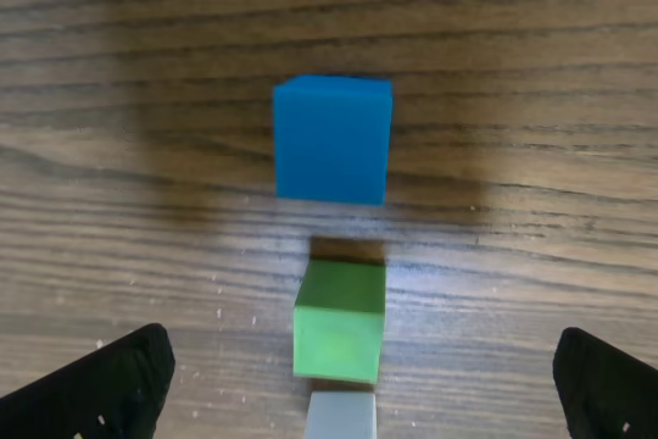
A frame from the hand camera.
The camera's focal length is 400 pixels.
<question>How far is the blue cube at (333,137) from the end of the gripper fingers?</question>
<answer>Around 5.1 centimeters to the blue cube at (333,137).</answer>
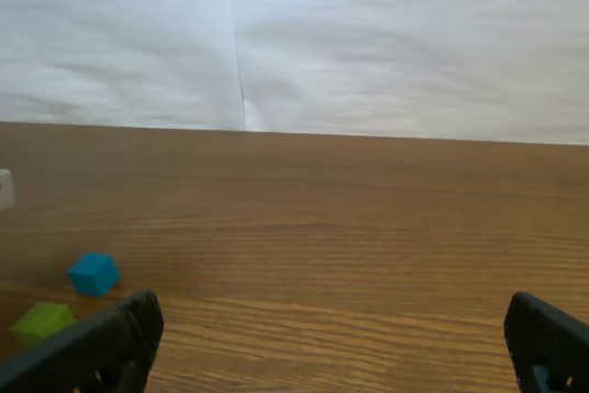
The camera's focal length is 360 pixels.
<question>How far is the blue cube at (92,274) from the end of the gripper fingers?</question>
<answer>Around 30.6 centimeters to the blue cube at (92,274).</answer>
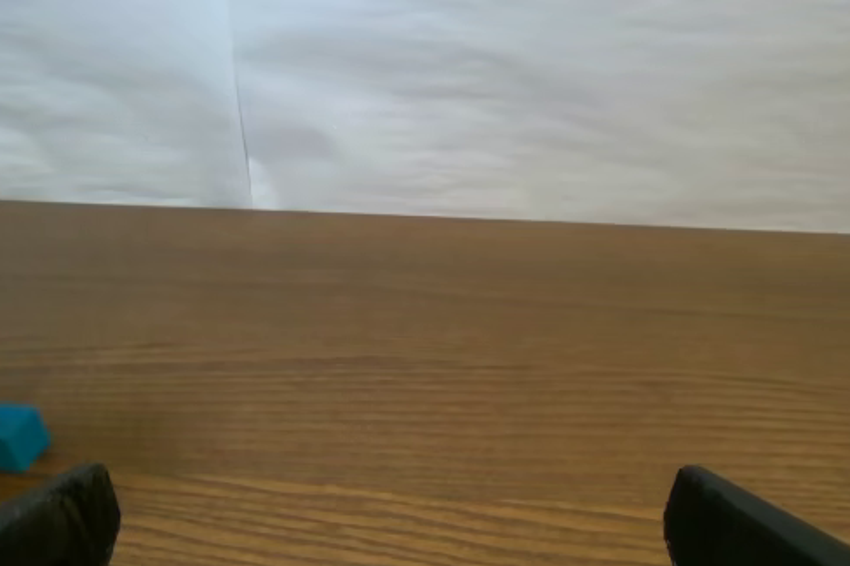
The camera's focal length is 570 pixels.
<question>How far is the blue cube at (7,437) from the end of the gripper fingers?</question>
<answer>Around 30.5 centimeters to the blue cube at (7,437).</answer>
